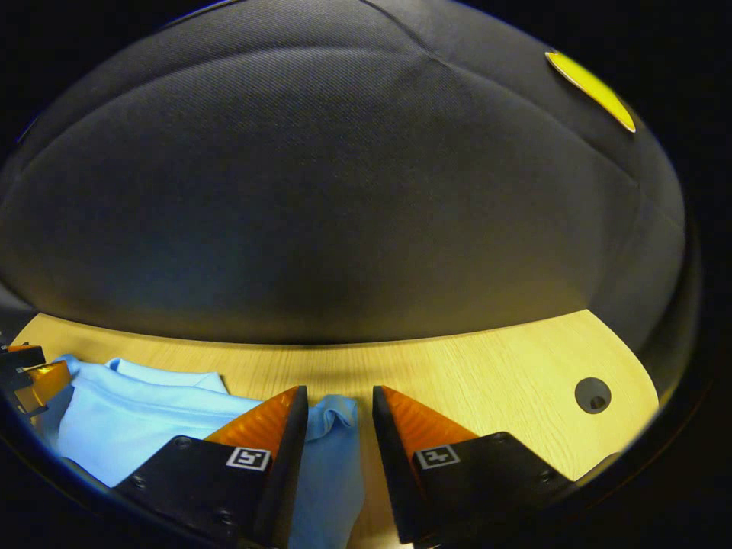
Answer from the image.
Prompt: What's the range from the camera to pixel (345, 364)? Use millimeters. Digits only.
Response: 182

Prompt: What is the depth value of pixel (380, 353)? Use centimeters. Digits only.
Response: 19.3

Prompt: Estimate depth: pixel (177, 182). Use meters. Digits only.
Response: 0.084

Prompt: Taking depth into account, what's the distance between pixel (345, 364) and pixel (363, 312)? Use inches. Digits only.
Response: 2.2

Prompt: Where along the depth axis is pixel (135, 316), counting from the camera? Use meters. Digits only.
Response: 0.143

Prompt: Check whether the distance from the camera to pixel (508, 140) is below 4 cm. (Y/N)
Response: N

